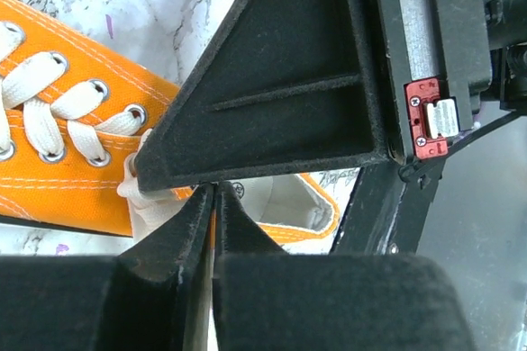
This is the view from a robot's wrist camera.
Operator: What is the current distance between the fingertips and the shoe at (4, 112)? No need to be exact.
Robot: 77 mm
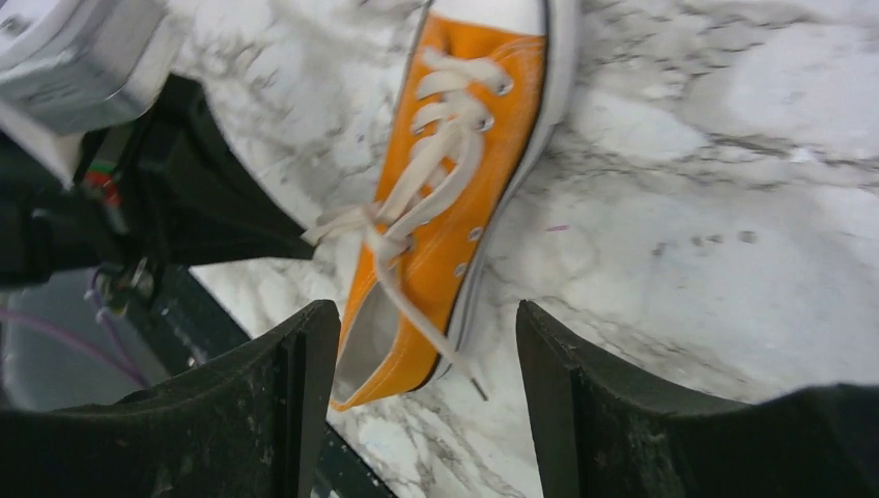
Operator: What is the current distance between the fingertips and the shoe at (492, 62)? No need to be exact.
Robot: 112 mm
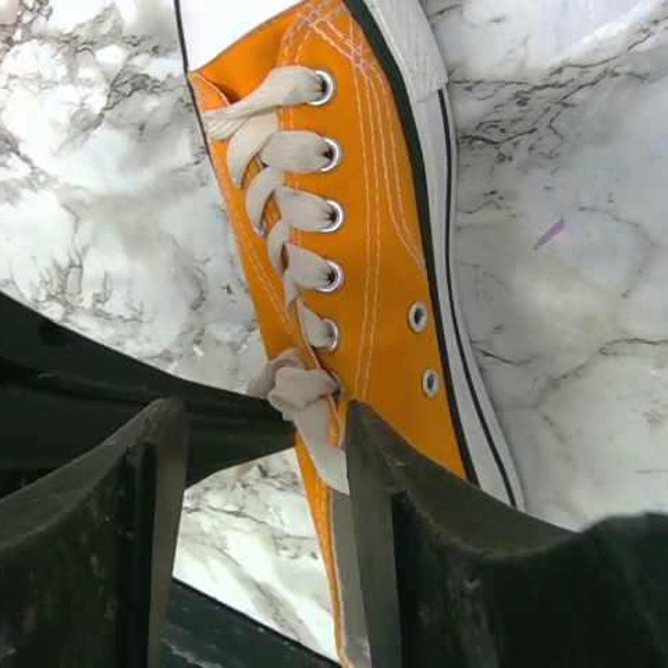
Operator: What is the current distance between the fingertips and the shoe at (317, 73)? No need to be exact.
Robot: 91 mm
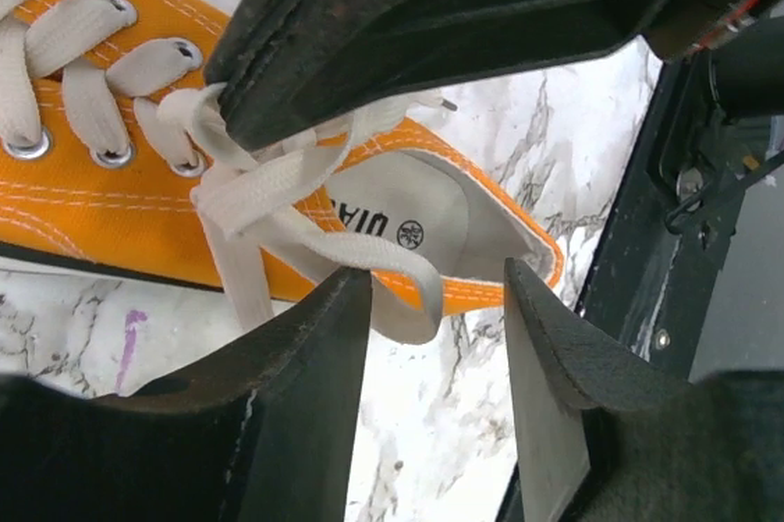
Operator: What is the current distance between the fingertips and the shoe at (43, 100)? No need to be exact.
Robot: 97 mm
